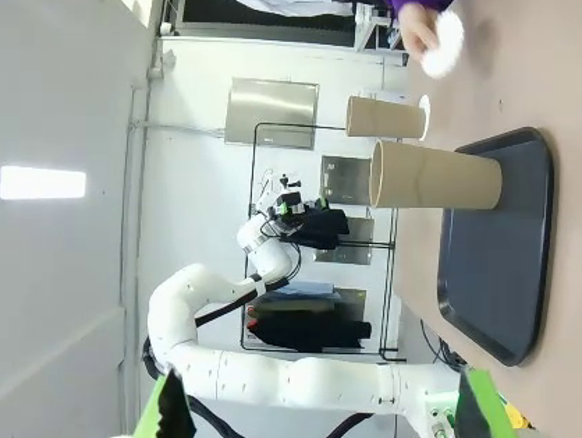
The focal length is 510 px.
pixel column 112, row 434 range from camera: 146 inches
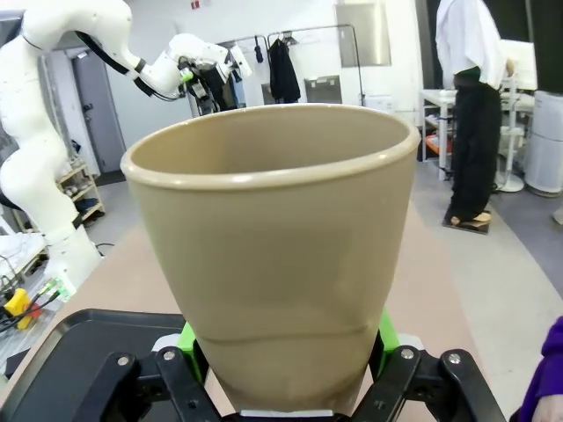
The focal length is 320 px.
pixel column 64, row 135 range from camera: 108 inches
